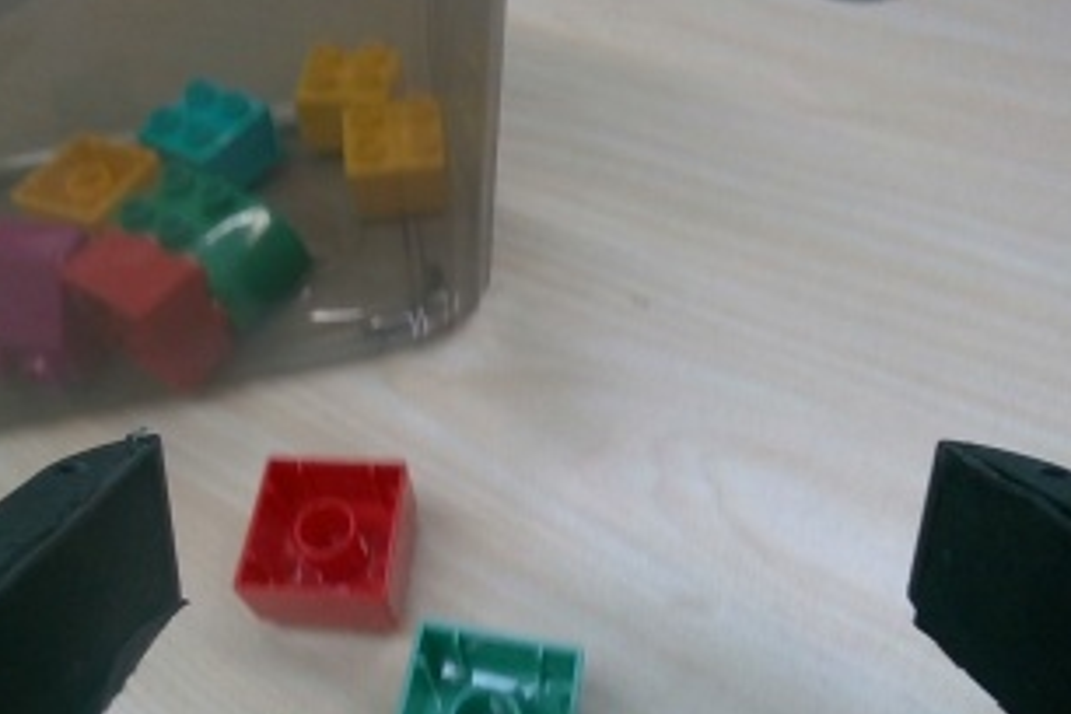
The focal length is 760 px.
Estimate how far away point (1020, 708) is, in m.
0.076
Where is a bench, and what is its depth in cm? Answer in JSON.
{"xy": [852, 288], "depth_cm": 21.9}
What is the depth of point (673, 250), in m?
0.232
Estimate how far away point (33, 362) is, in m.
0.182
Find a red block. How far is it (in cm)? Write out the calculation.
Position in the image: (327, 537)
Edges: (320, 624), (331, 460)
Size in the image = √((331 - 320)² + (624 - 460)²) = 164 px
Actual size ≈ 3.5 cm
Depth = focal length · actual size / size in the image = 760 · 3.5 / 164 = 16.2 cm
